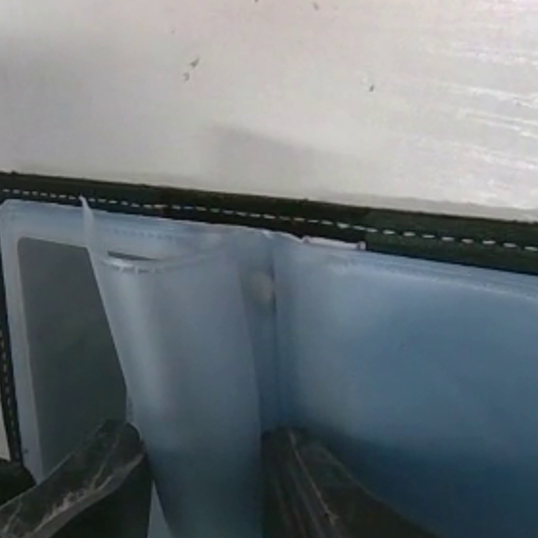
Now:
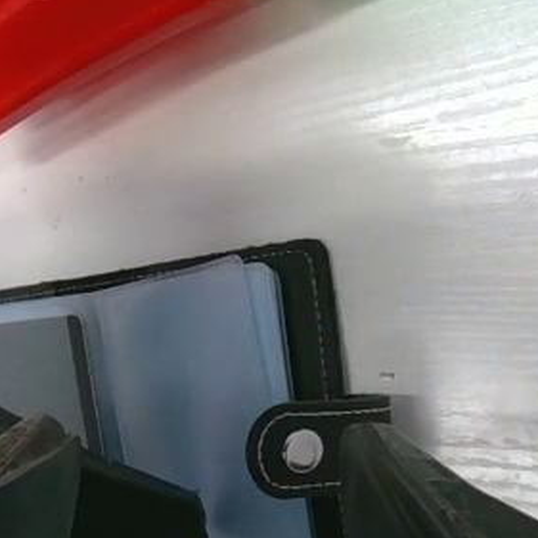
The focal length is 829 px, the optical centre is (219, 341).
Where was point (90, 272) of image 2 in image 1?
[245, 178]
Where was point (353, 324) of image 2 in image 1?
out of view
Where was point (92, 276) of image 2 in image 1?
[249, 188]
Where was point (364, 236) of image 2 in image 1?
out of view
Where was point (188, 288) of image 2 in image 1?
[467, 285]
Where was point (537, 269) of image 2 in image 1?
out of view
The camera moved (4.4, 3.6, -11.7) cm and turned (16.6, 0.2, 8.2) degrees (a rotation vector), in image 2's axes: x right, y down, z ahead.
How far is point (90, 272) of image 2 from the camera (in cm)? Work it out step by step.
In image 1: (245, 178)
Lens distortion: small
With the camera's turn undone = (245, 178) rotated by (-16.6, -0.2, -8.2) degrees = (236, 418)
Parallax in x = 236 - 90 = 146 px
Pixels from centre = 236 - 219 = 17 px
Depth = (focal length × move right - pixels from centre × move ahead) / parallax = (829 × 4.4 - 17 × (-11.7)) / 146 = (3647.6 - (-198.9)) / 146 = 3846.5 / 146 = 26.3 cm
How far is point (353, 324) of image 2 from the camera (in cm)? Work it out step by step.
In image 1: out of view, so can't triangulate
Depth ≈ 21.0 cm
